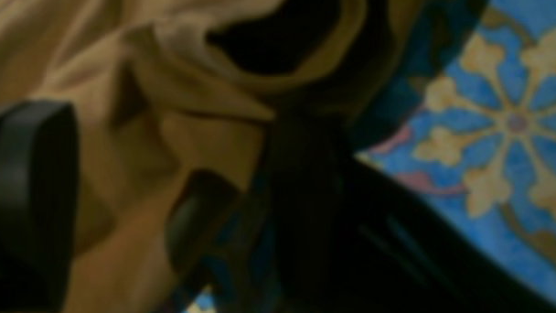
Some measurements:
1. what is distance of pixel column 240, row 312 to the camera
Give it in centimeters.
16.6 centimeters
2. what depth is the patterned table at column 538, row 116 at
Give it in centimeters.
17.2 centimeters
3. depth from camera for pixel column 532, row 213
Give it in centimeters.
16.5 centimeters
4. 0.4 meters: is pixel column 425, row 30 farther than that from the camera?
no
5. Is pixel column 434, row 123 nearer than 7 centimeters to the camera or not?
no
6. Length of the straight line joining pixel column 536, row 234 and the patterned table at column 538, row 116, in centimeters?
3.6 centimeters
